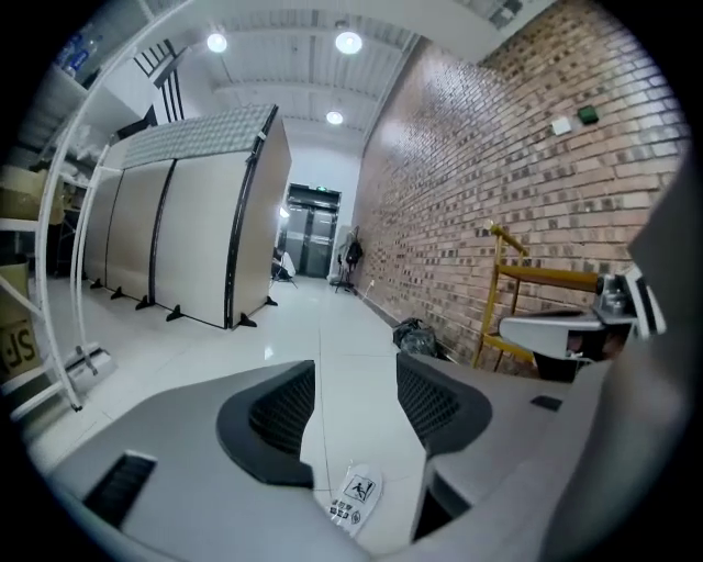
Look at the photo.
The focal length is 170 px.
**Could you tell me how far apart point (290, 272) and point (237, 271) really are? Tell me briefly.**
approx 267.5 centimeters

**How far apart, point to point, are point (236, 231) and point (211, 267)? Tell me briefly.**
31.2 centimeters

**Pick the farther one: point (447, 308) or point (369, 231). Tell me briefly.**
Point (369, 231).

